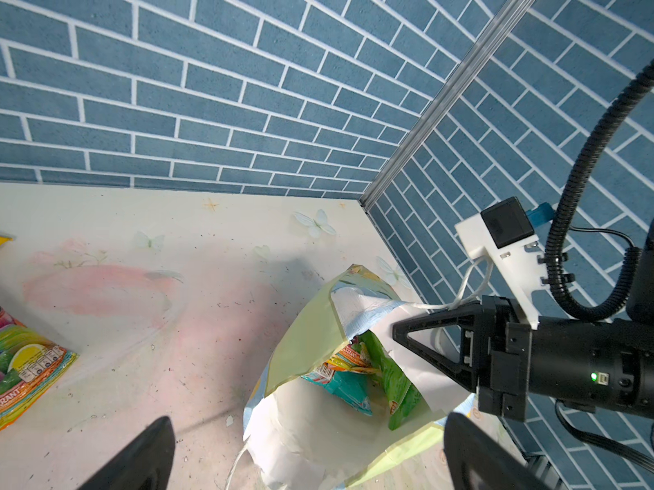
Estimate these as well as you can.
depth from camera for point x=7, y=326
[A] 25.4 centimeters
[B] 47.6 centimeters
A
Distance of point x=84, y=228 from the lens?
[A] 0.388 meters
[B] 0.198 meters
A
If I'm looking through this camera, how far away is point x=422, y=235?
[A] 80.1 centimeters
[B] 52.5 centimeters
A
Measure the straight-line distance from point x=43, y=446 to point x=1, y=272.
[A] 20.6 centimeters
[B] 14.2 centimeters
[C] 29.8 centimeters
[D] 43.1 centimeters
A
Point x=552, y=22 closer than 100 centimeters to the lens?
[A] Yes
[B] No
A
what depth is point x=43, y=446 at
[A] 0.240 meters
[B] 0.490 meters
A
